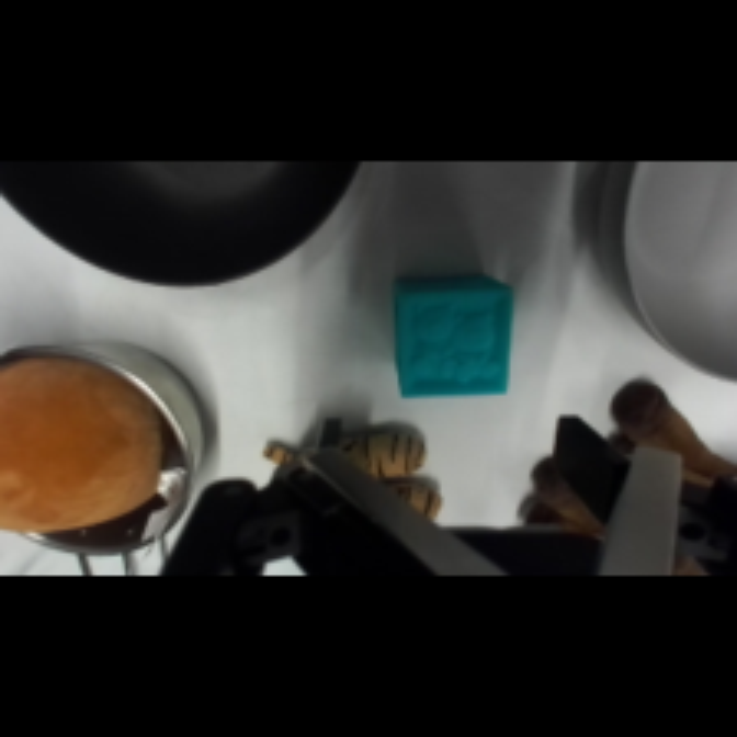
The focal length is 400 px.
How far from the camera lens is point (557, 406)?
0.876 feet

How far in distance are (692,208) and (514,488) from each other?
8.02 inches

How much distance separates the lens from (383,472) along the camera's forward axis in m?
0.259

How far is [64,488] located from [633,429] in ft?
1.069

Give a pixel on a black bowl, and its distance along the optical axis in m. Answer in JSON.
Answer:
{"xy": [182, 215], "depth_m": 0.220}

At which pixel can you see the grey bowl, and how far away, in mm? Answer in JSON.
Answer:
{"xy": [682, 254], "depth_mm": 234}

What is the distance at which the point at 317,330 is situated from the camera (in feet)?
0.817

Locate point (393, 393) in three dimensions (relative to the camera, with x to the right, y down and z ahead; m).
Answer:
(0.015, 0.013, 0.263)

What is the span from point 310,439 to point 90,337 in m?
0.154

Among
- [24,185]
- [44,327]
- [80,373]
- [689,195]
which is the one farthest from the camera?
[44,327]

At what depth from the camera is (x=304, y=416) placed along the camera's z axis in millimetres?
268

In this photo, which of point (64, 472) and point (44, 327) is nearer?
point (64, 472)

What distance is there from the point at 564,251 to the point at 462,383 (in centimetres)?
10.4

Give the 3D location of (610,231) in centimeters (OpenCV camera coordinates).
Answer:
(11.7, -6.9, 19.3)

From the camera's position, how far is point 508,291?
19.5 cm

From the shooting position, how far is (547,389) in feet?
0.863

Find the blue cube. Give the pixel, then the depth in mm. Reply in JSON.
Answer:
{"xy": [452, 333], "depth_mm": 201}

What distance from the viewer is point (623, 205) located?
0.571ft

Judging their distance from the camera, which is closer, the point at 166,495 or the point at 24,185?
the point at 24,185

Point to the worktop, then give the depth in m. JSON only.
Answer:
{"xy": [297, 353], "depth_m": 0.254}

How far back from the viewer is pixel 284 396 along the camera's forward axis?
0.865ft
